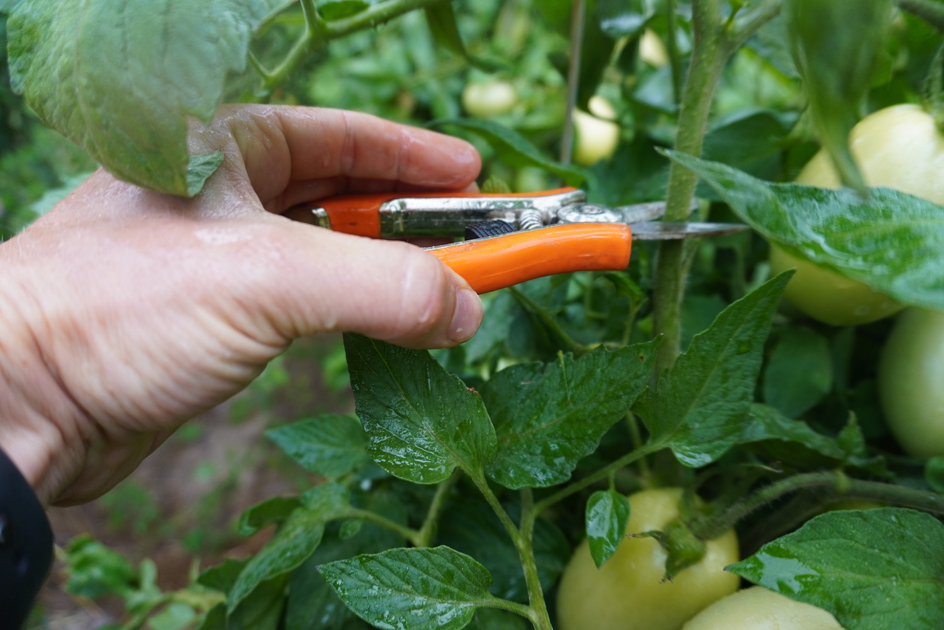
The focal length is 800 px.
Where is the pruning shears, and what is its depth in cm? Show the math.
Location: (506, 230)
Edges: (291, 215), (740, 230)
Size in pixels = √((740 - 291)² + (230 - 215)²) = 449 px
Real size ≈ 14.7 cm
Distance from the camera = focal length × real size / size in pixels = 800 × 14.7 / 449 = 26.2 cm
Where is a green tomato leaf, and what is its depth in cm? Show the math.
Location: (713, 380)
Edges: (673, 452), (788, 271)
Size in pixels = √((788 - 673)² + (452 - 271)²) = 214 px
Real size ≈ 5.7 cm
Distance from the camera = focal length × real size / size in pixels = 800 × 5.7 / 214 = 21.3 cm
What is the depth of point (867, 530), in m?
0.201
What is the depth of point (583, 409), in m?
0.215
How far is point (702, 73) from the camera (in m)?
0.234
